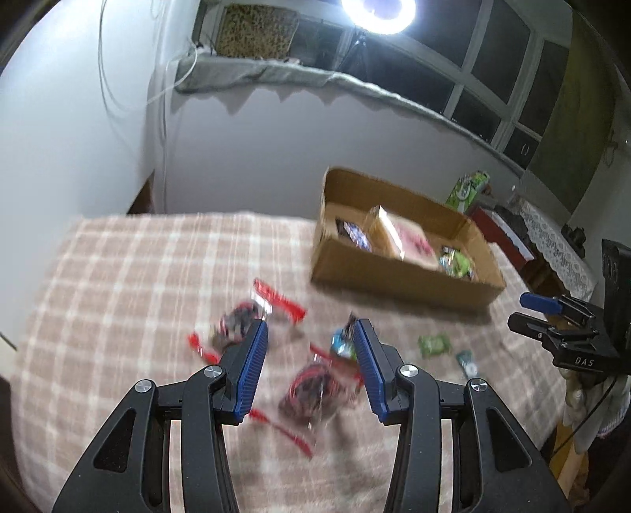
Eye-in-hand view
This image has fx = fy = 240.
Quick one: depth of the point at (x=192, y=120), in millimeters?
around 513 mm
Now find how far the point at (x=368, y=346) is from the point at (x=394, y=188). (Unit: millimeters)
around 306 mm
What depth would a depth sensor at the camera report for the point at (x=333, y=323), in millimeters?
around 226 mm
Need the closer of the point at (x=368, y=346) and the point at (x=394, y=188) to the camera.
the point at (x=368, y=346)
